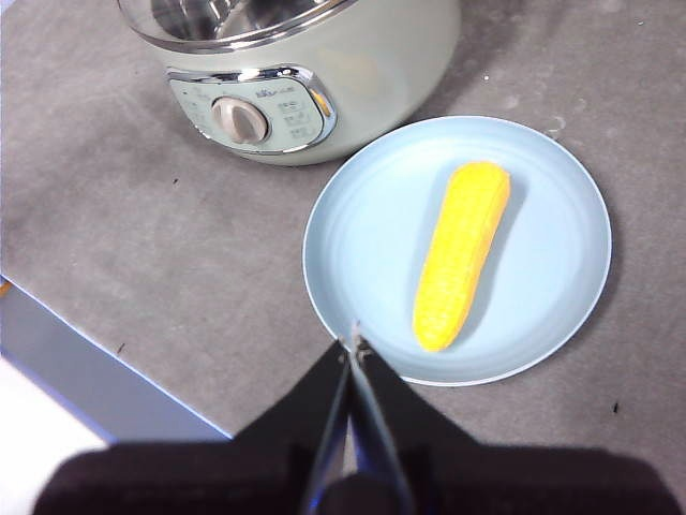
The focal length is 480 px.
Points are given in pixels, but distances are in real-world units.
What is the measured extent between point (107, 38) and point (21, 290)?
333 mm

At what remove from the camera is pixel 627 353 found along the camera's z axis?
284mm

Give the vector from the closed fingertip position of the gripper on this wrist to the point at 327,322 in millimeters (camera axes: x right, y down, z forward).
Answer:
(-16, 18, 185)

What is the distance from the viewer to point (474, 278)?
0.302 m

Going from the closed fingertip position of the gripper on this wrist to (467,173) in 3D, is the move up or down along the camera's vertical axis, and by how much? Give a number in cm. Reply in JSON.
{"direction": "up", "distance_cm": 8.1}

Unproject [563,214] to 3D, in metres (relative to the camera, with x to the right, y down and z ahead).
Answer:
(0.142, -0.028, 0.325)

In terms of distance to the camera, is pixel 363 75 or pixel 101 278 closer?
pixel 363 75

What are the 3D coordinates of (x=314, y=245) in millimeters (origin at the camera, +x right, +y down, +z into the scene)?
(-27, -8, 354)

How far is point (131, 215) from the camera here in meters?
0.444

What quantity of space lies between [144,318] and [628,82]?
41.6 cm

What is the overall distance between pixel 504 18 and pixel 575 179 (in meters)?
0.191

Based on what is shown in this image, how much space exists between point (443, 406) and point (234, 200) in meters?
0.244

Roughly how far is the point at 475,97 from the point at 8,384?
0.456 meters

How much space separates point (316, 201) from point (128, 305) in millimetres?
176

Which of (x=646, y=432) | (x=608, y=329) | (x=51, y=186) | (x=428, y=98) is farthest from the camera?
(x=51, y=186)

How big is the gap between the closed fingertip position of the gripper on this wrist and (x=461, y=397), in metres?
0.187

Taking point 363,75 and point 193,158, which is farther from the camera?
point 193,158

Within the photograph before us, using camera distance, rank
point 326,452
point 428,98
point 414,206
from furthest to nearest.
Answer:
point 428,98
point 414,206
point 326,452

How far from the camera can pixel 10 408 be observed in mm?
393

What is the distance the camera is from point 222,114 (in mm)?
331

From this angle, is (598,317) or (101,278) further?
(101,278)

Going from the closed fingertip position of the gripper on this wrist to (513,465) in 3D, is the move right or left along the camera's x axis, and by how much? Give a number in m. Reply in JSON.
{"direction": "right", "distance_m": 0.019}

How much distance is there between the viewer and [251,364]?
1.131 ft

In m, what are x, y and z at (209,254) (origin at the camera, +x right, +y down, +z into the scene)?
(-0.117, -0.001, 0.399)

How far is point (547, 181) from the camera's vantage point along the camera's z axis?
33.7 centimetres

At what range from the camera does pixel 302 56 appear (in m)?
0.300

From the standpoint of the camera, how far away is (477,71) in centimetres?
41.0
